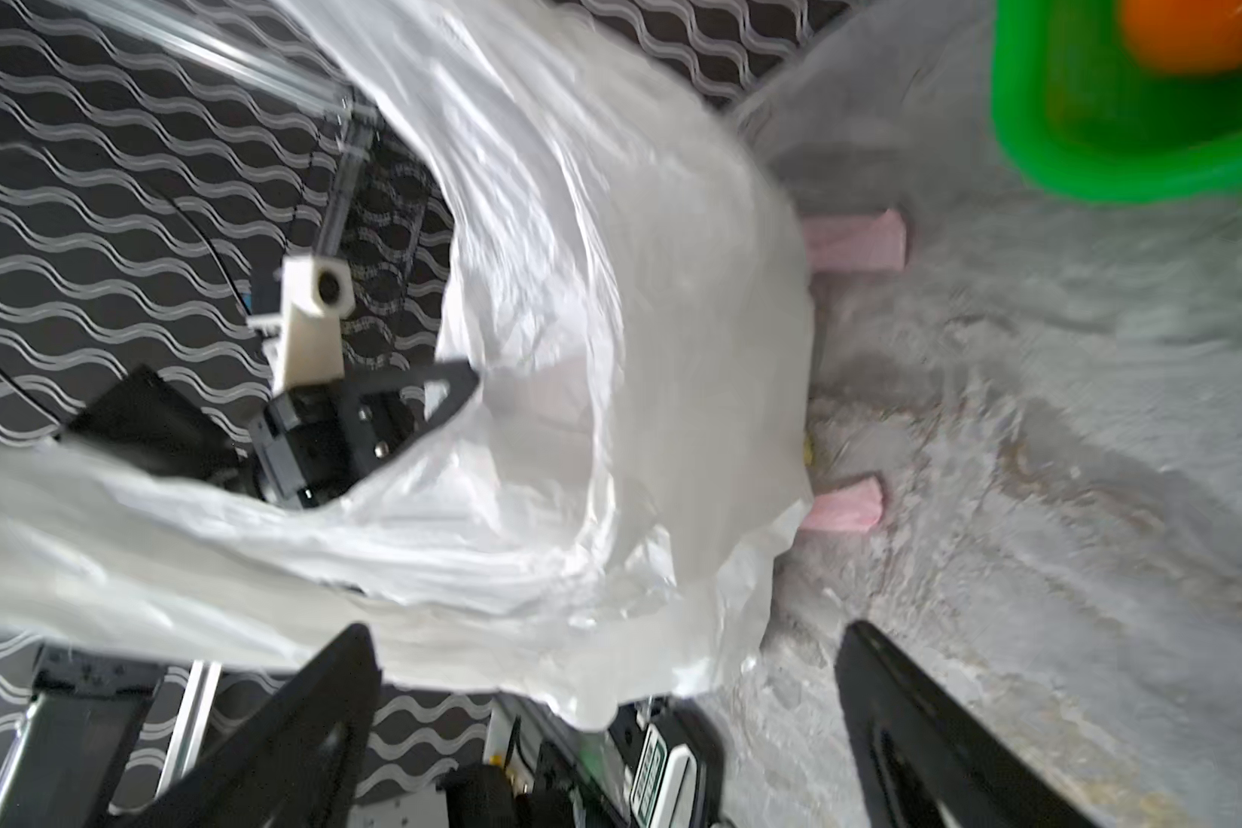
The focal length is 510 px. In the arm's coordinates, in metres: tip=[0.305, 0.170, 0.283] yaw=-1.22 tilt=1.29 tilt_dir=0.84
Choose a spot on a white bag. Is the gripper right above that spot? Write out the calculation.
White bag: at (611, 289)
Spot straight below the gripper: (1154, 685)
Offset right in the picture ≈ -0.050 m
Offset up in the picture ≈ 0.131 m
Picture right, in the arm's axes = (cos(yaw), sin(yaw)) = (cos(-1.22), sin(-1.22)) = (0.344, -0.939)
Picture up, in the arm's axes = (-sin(yaw), cos(yaw)) = (0.939, 0.344)
Move = offset right × picture right + offset up × picture up = -0.050 × (0.344, -0.939) + 0.131 × (0.939, 0.344) = (0.106, 0.092) m
Goal = tip + move = (0.305, 0.170) + (0.106, 0.092) = (0.411, 0.262) m
Distance to move = √(0.106² + 0.092²) = 0.140 m
Lined up (within 0.02 m)? 0.140 ≥ 0.02, so no
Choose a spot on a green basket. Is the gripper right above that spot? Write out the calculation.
Green basket: at (1109, 132)
Spot straight below the gripper: (1154, 685)
Offset right in the picture ≈ 0.088 m, after correcting for the viewing angle (in raw pixels, the point is left of the landing spot)
Offset up in the picture ≈ 0.202 m
Picture right, in the arm's axes = (cos(yaw), sin(yaw)) = (cos(-1.22), sin(-1.22)) = (0.344, -0.939)
Picture up, in the arm's axes = (-sin(yaw), cos(yaw)) = (0.939, 0.344)
Move = offset right × picture right + offset up × picture up = 0.088 × (0.344, -0.939) + 0.202 × (0.939, 0.344) = (0.220, -0.013) m
Goal = tip + move = (0.305, 0.170) + (0.220, -0.013) = (0.525, 0.157) m
Distance to move = √(0.220² + (-0.013)²) = 0.220 m
Lined up (within 0.02 m)? 0.220 ≥ 0.02, so no
